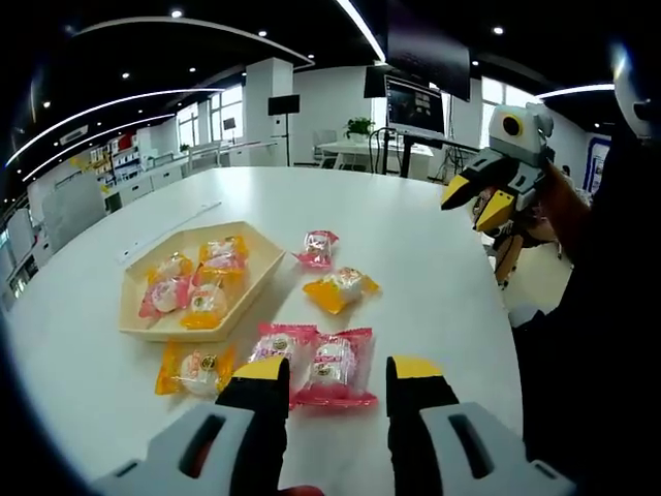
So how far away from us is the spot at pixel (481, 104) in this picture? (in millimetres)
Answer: Approx. 2972 mm.
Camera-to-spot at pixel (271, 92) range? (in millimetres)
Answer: Approx. 3175 mm.
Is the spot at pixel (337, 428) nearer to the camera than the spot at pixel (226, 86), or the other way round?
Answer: The spot at pixel (337, 428).
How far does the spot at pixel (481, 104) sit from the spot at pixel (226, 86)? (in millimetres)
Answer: Approx. 6079 mm.
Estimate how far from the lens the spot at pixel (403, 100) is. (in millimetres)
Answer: Approx. 717 mm.
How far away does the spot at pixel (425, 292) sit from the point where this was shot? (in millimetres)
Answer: Approx. 217 mm.
